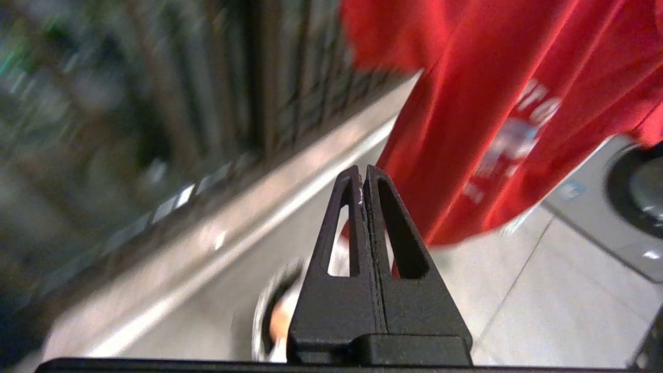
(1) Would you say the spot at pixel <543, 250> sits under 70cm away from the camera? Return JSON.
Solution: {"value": false}
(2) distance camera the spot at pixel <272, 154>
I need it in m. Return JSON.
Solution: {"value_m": 1.095}
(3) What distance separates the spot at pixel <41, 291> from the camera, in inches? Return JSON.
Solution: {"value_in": 29.9}
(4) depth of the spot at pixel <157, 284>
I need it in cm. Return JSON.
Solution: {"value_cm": 89.2}
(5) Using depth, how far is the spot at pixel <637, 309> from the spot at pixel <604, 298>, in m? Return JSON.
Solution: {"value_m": 0.167}
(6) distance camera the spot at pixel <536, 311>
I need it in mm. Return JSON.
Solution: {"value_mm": 1355}
